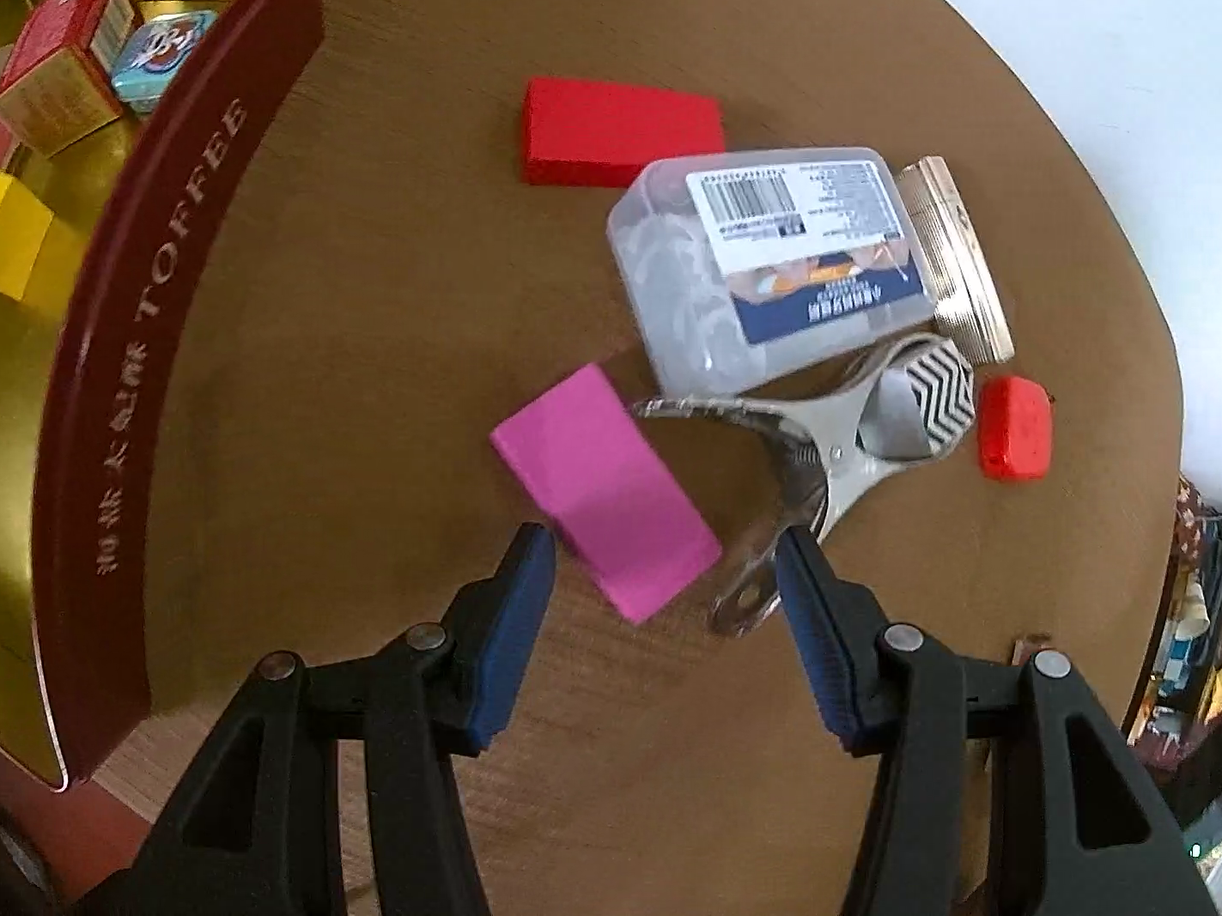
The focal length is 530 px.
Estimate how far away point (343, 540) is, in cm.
10.5
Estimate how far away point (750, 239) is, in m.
0.117
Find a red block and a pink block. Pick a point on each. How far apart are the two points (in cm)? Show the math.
Red block: at (588, 135), depth ≈ 12.6 cm
Pink block: at (574, 445), depth ≈ 11.7 cm
Gap across the image ≈ 7.9 cm
Depth gap = 12.6 - 11.7 = 0.9 cm
Distance = √(gap across the image² + depth gap²) = √(7.9² + 0.9²) = 8.0 cm
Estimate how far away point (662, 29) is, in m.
0.156
